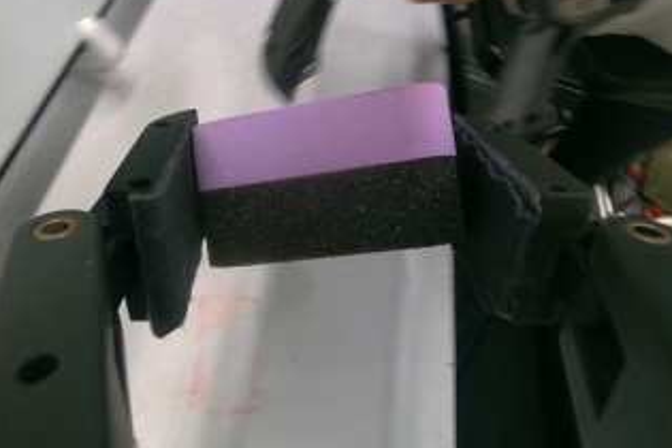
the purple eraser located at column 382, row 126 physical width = 0.015 meters
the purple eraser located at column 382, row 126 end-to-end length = 0.053 meters
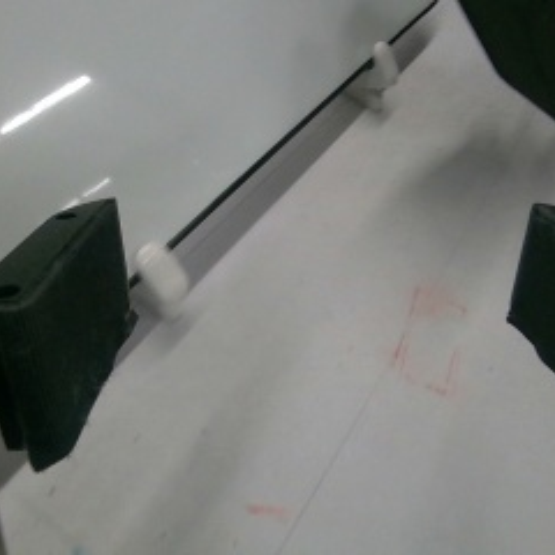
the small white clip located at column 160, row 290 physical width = 0.016 meters
